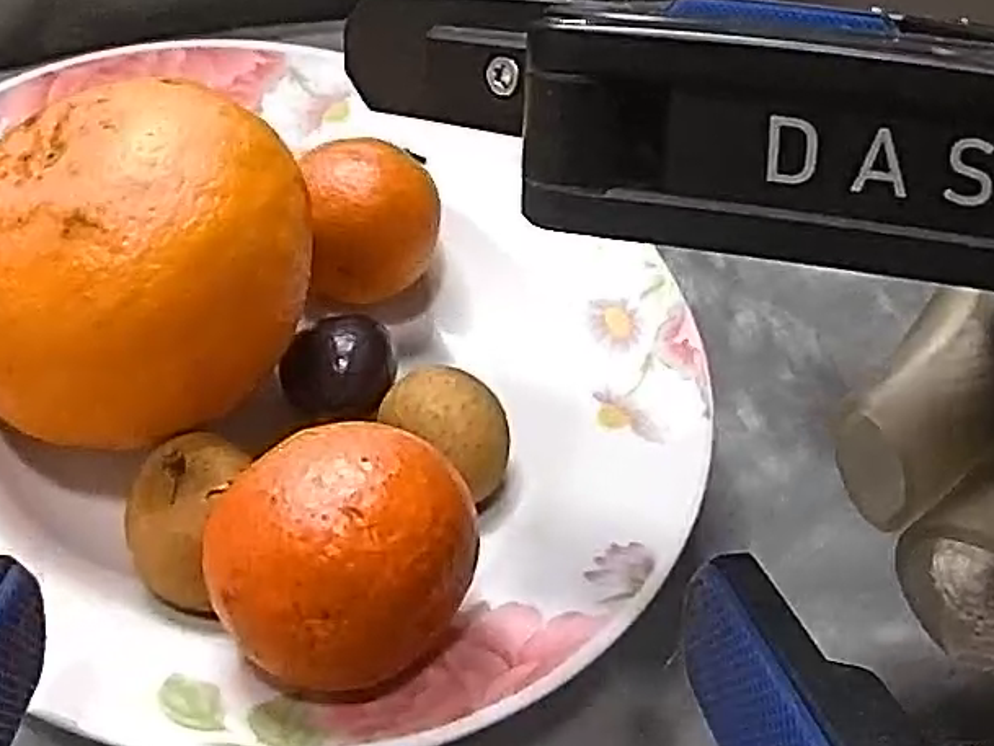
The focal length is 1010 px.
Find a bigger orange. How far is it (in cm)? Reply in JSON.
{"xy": [116, 271], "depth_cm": 15.2}
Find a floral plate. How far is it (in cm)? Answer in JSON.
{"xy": [578, 330], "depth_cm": 21.5}
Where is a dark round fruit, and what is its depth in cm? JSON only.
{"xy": [333, 374], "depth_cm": 19.5}
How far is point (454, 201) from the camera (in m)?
0.240
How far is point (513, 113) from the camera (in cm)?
12.3
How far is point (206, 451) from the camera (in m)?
0.165
